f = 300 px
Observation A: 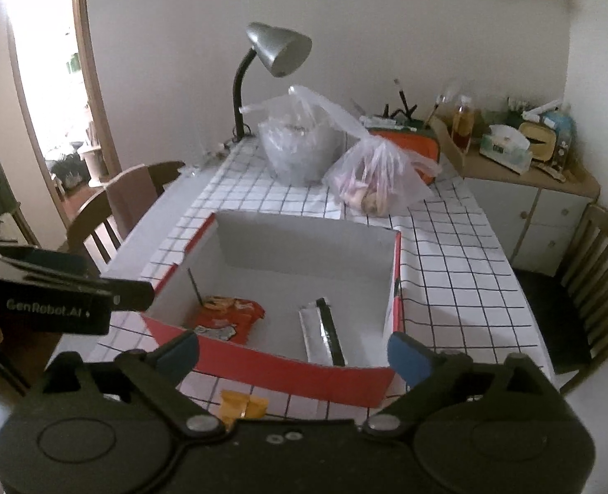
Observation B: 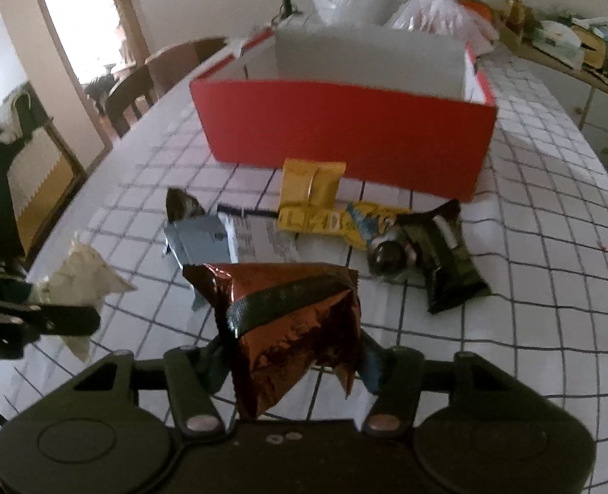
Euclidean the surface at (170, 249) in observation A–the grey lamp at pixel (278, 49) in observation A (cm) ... 51.0
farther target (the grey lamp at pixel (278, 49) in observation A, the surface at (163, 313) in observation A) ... grey lamp at pixel (278, 49) in observation A
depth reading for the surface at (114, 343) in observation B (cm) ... 21.5
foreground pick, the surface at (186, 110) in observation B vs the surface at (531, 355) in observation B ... surface at (531, 355) in observation B
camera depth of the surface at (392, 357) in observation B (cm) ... 8.6
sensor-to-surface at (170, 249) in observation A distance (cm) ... 55.7
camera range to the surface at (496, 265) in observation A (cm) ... 48.7
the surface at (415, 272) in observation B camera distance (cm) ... 22.7
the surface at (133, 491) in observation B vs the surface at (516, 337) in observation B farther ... surface at (516, 337) in observation B
